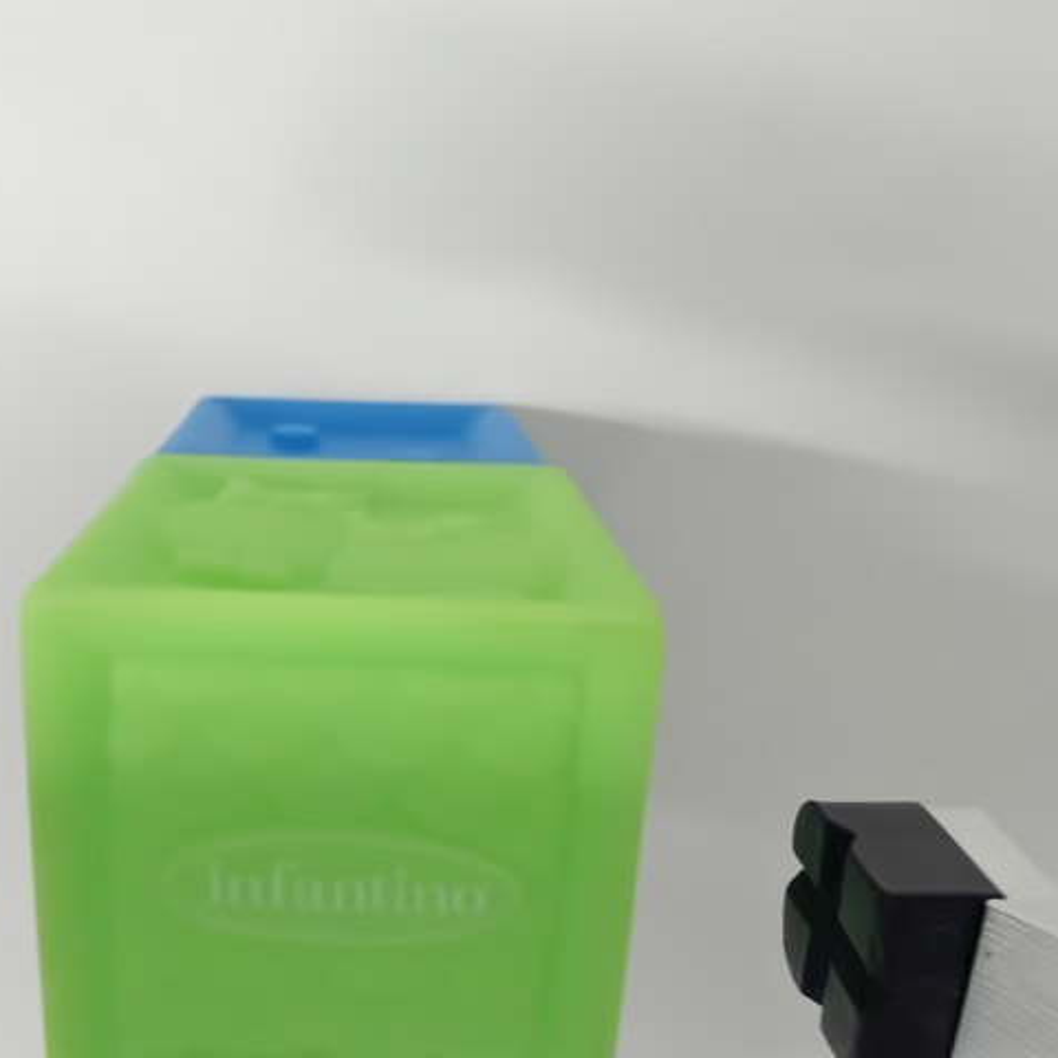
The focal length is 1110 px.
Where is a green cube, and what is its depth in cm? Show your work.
Position in the image: (342, 699)
Edges: (29, 757), (649, 757)
Size in pixels = 649 - 29 = 620 px
True size ≈ 5.2 cm
Depth = focal length * true size / size in pixels = 1110 * 5.2 / 620 = 9.3 cm
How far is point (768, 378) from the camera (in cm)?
18.8
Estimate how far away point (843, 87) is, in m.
0.17
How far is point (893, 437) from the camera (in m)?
0.19
